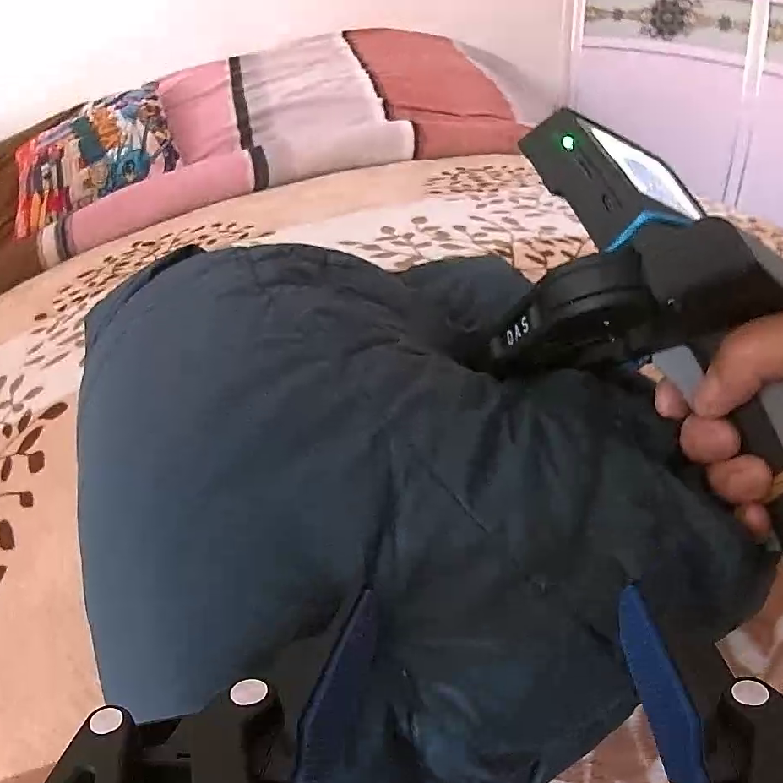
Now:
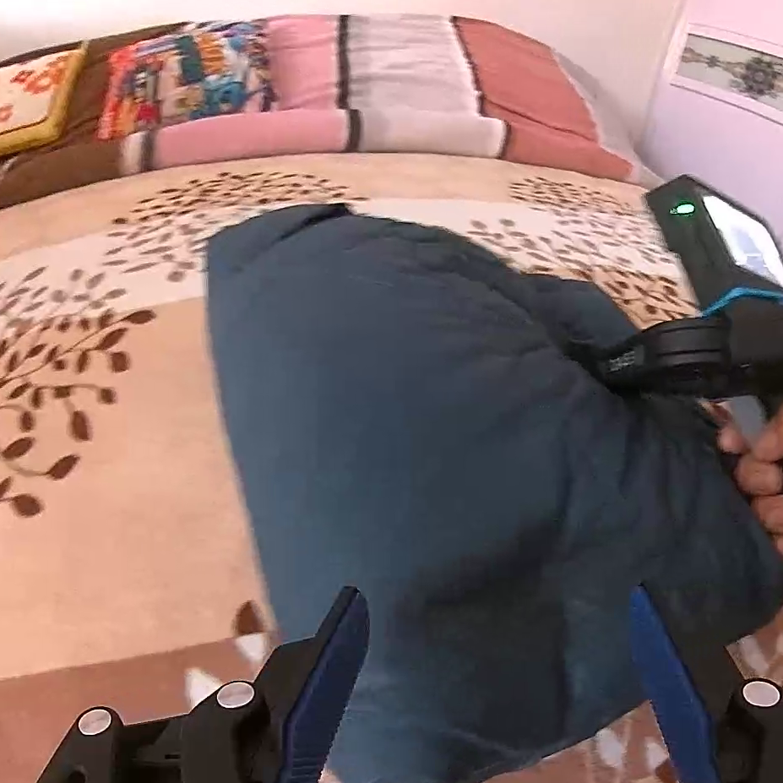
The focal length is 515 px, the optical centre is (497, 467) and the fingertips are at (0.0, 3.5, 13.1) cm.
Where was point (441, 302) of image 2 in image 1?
[266, 320]
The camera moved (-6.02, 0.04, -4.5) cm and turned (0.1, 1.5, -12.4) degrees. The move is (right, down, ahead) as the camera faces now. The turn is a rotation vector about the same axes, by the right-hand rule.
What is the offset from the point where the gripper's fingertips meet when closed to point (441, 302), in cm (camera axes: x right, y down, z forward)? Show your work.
Same point in image 1: (266, 320)
Lens distortion: too large to triangulate
Estimated depth ≈ 21.9 cm
Right of the camera ≈ -2.5 cm
Down from the camera ≈ -7.3 cm
Offset = (right, down, depth) − fingertips = (-2.5, -7.3, 21.9) − (0.0, 3.5, 13.1) = (-2.5, -10.8, 8.8) cm
Would the fingertips close on that exact spot? no
